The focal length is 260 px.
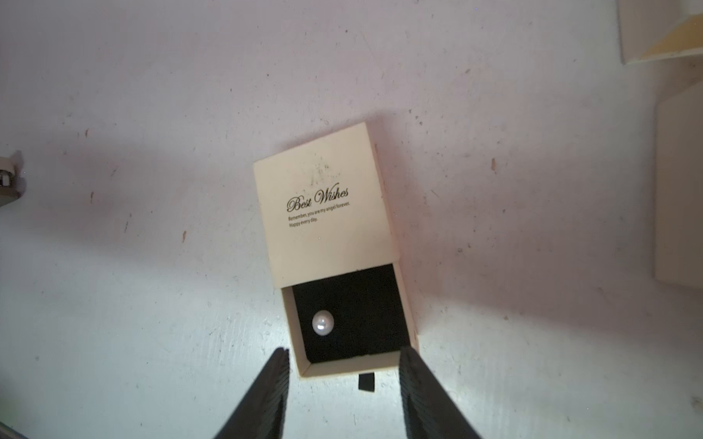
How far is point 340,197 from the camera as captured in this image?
0.160 metres

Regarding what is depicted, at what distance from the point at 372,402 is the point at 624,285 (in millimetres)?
166

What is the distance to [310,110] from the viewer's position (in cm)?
20.4

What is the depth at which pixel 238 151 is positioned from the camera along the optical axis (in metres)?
0.216

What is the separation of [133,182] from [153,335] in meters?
0.133

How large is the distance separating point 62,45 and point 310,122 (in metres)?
0.317

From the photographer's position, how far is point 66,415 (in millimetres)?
238

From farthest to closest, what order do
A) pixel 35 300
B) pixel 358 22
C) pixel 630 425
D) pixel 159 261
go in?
pixel 35 300
pixel 159 261
pixel 358 22
pixel 630 425

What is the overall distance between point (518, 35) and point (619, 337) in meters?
0.183

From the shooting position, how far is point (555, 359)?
15.9cm

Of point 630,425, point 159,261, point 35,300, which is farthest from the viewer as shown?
point 35,300

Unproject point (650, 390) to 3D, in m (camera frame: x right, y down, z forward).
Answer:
(0.163, 0.086, 0.149)

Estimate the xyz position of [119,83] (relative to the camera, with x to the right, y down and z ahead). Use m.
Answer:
(-0.233, -0.127, 0.252)

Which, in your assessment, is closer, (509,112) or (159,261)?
(509,112)

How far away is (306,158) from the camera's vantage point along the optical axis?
0.168 meters

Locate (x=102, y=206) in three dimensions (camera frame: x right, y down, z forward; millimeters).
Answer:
(-243, -12, 245)

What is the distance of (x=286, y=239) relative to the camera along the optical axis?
16.6cm

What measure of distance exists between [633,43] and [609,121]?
0.043m

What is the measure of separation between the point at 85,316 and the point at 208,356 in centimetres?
14.2

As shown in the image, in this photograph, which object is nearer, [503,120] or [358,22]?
[503,120]

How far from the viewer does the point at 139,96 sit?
244mm

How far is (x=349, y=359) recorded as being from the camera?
164 mm

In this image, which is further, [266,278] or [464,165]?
[266,278]
